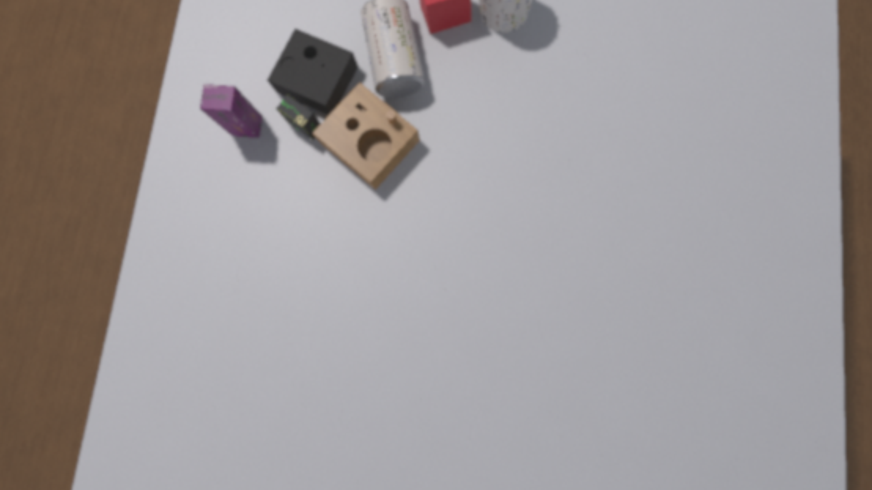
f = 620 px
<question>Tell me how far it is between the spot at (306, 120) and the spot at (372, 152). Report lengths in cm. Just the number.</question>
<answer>9.4</answer>
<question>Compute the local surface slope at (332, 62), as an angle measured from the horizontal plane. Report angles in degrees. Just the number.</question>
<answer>1</answer>
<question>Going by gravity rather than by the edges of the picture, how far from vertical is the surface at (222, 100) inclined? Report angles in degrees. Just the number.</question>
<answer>89</answer>
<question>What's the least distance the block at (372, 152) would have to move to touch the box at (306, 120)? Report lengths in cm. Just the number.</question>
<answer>1.0</answer>
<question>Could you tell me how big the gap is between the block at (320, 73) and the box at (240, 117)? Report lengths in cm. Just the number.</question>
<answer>3.7</answer>
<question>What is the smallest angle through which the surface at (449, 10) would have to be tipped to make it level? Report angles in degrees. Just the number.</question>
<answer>90</answer>
